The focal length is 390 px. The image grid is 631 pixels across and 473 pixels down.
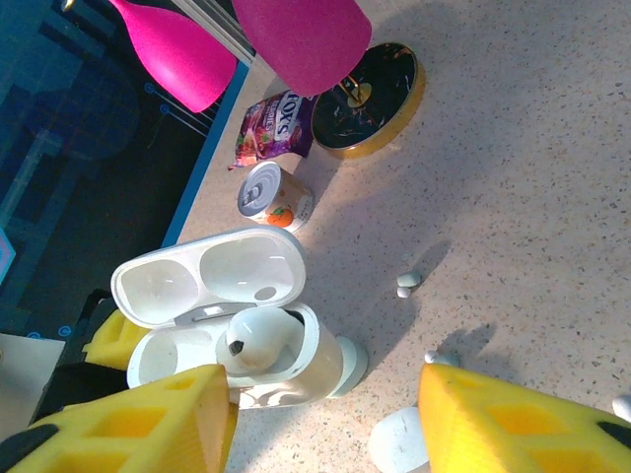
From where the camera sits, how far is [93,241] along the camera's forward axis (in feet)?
2.16

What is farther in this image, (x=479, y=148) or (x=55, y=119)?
(x=55, y=119)

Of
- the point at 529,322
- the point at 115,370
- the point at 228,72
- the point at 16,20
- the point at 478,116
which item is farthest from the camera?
the point at 16,20

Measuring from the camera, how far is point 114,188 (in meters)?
0.68

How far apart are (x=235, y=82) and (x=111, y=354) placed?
77.4cm

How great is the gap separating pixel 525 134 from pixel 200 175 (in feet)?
1.89

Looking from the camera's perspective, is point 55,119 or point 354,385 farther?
point 55,119

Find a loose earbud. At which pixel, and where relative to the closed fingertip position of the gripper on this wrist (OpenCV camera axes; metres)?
(406, 284), offset (0.079, 0.005, 0.254)

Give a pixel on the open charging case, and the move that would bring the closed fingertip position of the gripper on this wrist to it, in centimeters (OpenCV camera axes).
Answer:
[320,365], offset (0.0, -0.4, 0.1)

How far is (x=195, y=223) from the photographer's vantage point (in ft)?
2.19

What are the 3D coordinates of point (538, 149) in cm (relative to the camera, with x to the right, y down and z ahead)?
(18.9, -7.8, 32.7)

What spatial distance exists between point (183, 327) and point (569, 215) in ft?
0.98

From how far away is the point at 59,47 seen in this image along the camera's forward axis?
0.60 meters

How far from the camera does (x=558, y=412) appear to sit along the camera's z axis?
2.59 inches

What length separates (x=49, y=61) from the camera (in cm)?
59.1

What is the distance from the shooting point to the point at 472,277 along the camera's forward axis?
0.32 m

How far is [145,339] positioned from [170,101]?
72.1 cm

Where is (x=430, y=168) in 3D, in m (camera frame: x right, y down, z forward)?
(0.115, -0.074, 0.392)

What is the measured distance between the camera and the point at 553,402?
69 mm
